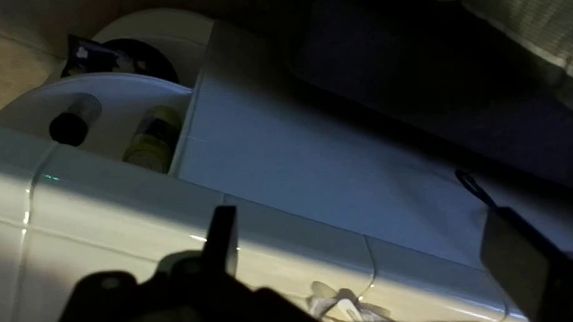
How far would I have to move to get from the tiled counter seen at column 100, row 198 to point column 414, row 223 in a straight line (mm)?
377 mm

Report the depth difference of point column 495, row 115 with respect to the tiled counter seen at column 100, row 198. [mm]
342 mm

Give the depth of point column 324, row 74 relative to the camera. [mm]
669 mm

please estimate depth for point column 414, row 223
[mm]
576 mm

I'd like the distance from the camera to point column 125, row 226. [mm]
385 mm

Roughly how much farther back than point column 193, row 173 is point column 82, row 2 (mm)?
636 mm

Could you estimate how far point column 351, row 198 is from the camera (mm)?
571 mm

